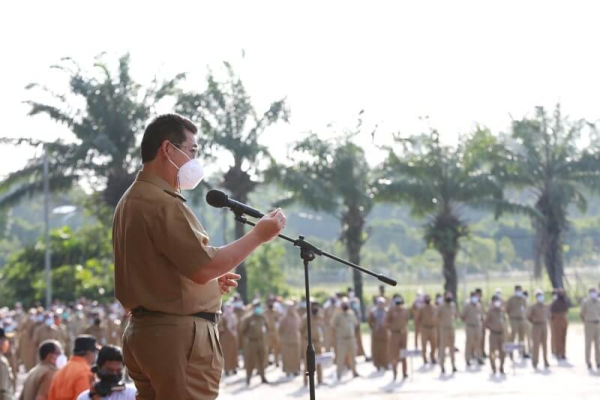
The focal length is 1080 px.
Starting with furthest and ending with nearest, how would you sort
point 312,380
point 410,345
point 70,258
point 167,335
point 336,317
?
point 70,258 > point 410,345 > point 336,317 > point 312,380 > point 167,335

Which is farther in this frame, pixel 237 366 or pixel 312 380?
pixel 237 366

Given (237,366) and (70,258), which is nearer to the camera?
(237,366)

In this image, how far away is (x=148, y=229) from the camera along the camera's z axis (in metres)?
4.12

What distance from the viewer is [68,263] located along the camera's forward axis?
47.8 meters

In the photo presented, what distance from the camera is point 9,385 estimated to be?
11984mm

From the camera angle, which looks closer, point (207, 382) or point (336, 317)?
point (207, 382)

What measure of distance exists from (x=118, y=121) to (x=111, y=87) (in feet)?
3.52

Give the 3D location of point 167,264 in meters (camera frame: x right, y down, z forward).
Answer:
(-0.51, 0.25, 4.12)

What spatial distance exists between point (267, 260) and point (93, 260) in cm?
808

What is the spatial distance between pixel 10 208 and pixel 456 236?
15.2m

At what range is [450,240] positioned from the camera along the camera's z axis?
123 ft

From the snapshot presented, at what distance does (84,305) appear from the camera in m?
36.9

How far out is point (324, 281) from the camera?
192 ft

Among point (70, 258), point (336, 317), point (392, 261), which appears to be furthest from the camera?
point (392, 261)

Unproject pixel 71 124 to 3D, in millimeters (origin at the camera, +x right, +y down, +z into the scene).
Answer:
(-6856, -2255, 32281)

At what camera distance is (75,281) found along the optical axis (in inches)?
1790

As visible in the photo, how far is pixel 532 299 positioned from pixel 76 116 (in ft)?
65.7

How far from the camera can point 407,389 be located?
832 inches

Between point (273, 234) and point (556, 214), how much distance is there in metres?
35.8

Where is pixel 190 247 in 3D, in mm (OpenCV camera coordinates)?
(-412, 179, 4043)

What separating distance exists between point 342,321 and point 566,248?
26.9 metres

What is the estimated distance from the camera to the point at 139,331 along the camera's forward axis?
4.15 m
